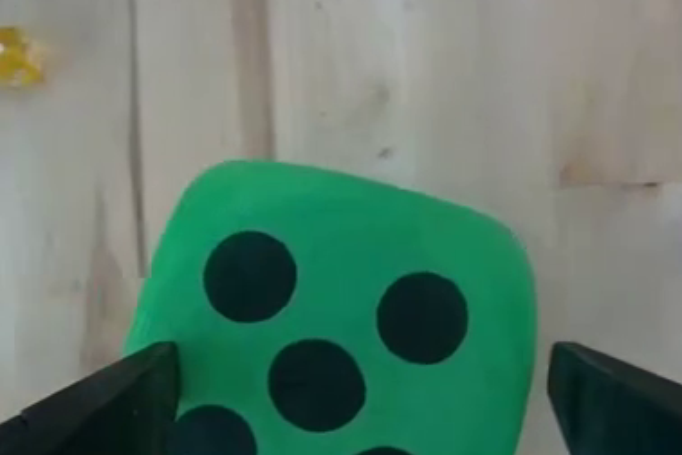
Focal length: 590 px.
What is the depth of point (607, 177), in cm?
18.4
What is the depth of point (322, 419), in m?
0.106
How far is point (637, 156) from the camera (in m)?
0.184
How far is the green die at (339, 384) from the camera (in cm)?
10.9
